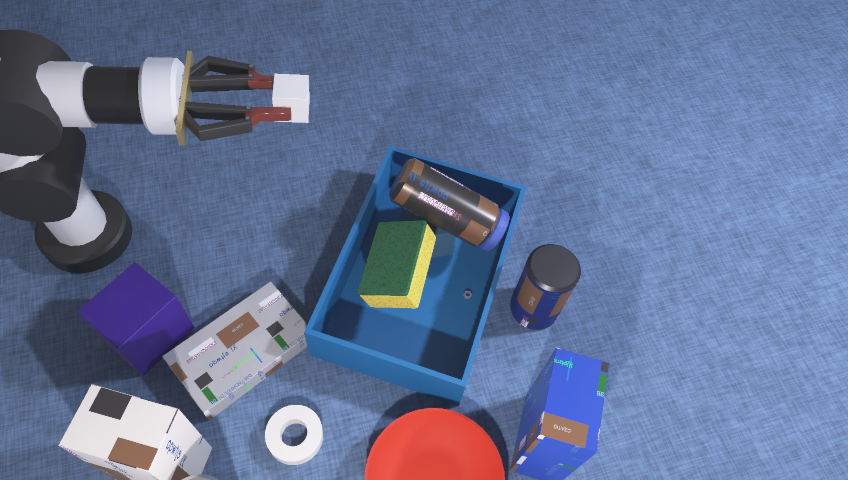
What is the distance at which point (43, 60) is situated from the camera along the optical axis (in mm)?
681

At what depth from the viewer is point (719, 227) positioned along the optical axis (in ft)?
3.26

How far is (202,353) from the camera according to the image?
0.81m

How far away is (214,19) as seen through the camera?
114.8 centimetres

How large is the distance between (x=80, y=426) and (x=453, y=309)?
457 millimetres

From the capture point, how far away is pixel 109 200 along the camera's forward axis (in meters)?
0.91

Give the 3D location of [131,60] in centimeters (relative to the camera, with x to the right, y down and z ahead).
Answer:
(-47.7, -29.3, 108.8)

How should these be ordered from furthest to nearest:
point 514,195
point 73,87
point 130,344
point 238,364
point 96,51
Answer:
1. point 96,51
2. point 514,195
3. point 238,364
4. point 130,344
5. point 73,87

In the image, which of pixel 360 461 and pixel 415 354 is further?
pixel 415 354

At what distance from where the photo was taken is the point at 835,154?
1082 mm

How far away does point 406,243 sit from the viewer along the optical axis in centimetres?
82.3

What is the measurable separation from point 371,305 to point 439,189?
0.548 feet

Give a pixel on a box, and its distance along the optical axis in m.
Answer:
(238, 349), 0.818 m

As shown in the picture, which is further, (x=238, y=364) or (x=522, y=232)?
(x=522, y=232)

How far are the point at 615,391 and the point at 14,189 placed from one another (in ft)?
2.46

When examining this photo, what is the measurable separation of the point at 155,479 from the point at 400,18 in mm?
846

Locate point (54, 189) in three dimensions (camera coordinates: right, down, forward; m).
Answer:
(-0.412, -0.056, 0.744)

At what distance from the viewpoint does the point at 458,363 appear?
2.810ft
